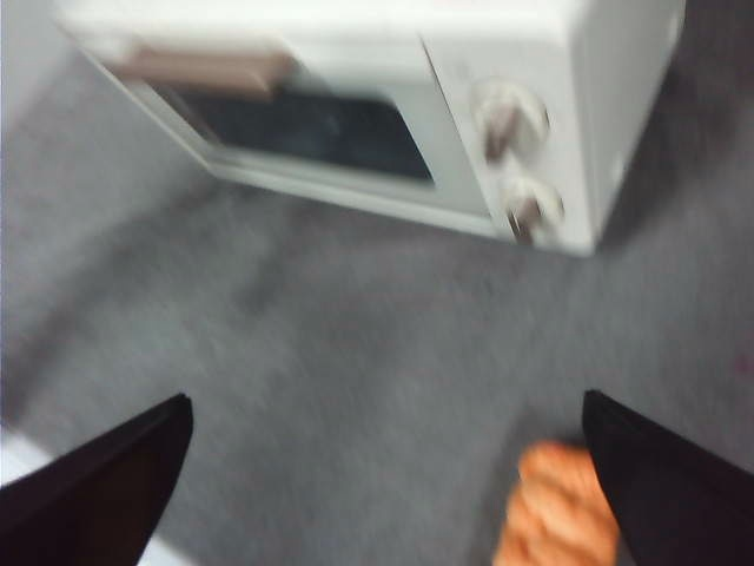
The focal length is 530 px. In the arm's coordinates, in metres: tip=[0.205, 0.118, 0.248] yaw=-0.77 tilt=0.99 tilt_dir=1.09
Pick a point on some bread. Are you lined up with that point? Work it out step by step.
Bread: pixel (561, 512)
Spot straight below the gripper: (535, 522)
Offset right in the image ≈ 0.013 m
Offset up in the image ≈ 0.004 m
Image right, in the arm's axes = (cos(yaw), sin(yaw)) = (cos(-0.77), sin(-0.77)) = (0.718, -0.696)
Image up, in the arm's axes = (-sin(yaw), cos(yaw)) = (0.696, 0.718)
Move = offset right × image right + offset up × image up = 0.013 × (0.718, -0.696) + 0.004 × (0.696, 0.718) = (0.012, -0.006) m
Goal = tip + move = (0.205, 0.118) + (0.012, -0.006) = (0.217, 0.112) m
Distance to move = √(0.012² + (-0.006)²) = 0.013 m
Lined up (within 0.02 m)? 0.013 < 0.02, so yes
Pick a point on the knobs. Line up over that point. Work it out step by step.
Knobs: pixel (514, 118)
Spot straight below the gripper: (535, 522)
Offset right in the image ≈ 0.034 m, ignoring height (the point only appears left of the landing spot because of the viewpoint)
Offset up in the image ≈ 0.152 m
Image right, in the arm's axes = (cos(yaw), sin(yaw)) = (cos(-0.77), sin(-0.77)) = (0.718, -0.696)
Image up, in the arm's axes = (-sin(yaw), cos(yaw)) = (0.696, 0.718)
Move = offset right × image right + offset up × image up = 0.034 × (0.718, -0.696) + 0.152 × (0.696, 0.718) = (0.130, 0.085) m
Goal = tip + move = (0.205, 0.118) + (0.130, 0.085) = (0.335, 0.203) m
Distance to move = √(0.130² + 0.085²) = 0.155 m
Already lined up (within 0.02 m)? 0.155 ≥ 0.02, so no
